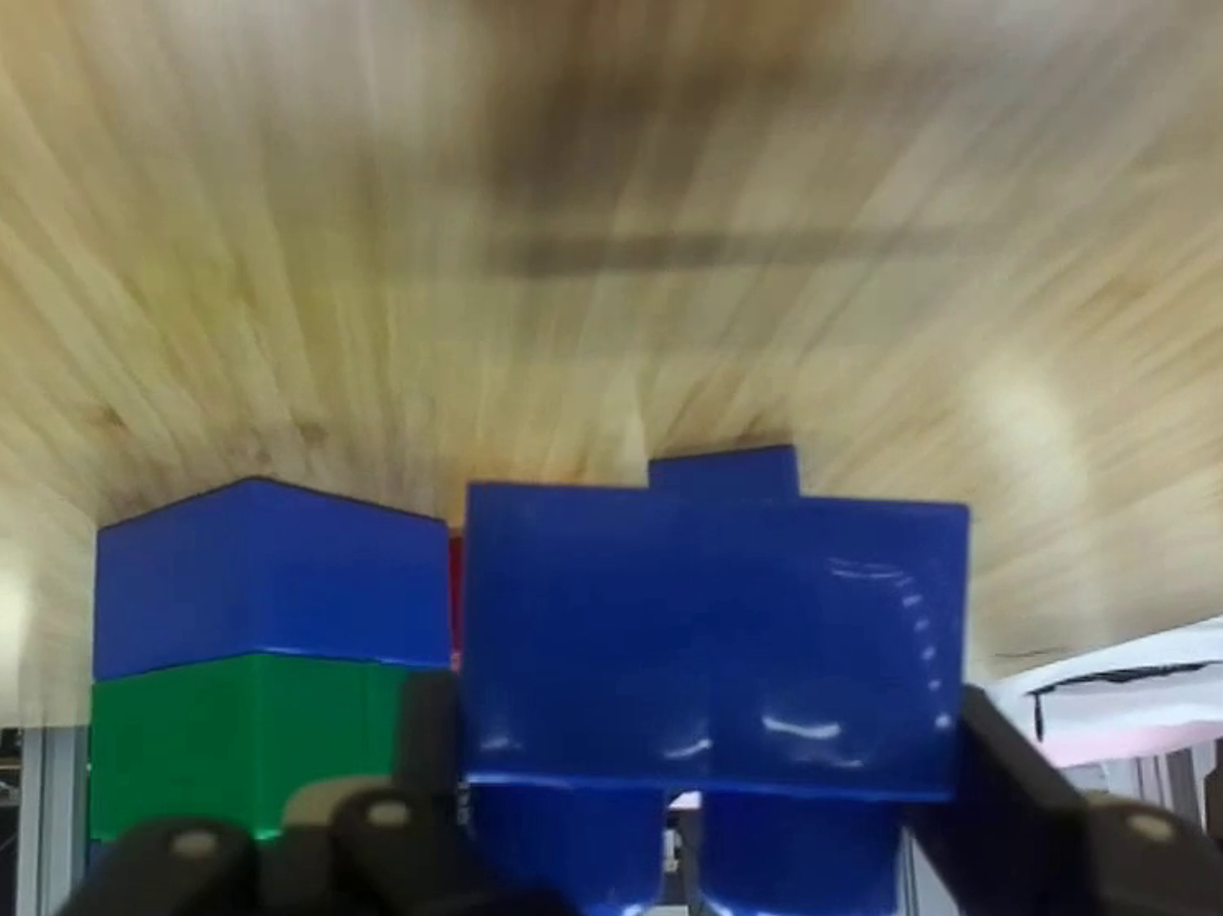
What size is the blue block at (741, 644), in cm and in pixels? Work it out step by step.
Physical size: about 5.9 cm
Endpoints: (466, 633), (961, 653)
Size in the image = sqrt((961 - 466)^2 + (653 - 633)^2) = 495 px
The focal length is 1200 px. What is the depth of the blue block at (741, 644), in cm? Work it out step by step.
Depth = focal length * physical size / size in the image = 1200 * 5.9 / 495 = 14.3 cm
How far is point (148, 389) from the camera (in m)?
0.203
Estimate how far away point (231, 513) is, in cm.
25.7
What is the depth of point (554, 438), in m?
0.236
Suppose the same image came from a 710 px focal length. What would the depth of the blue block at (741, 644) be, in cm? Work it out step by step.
Depth = focal length * physical size / size in the image = 710 * 5.9 / 495 = 8.5 cm
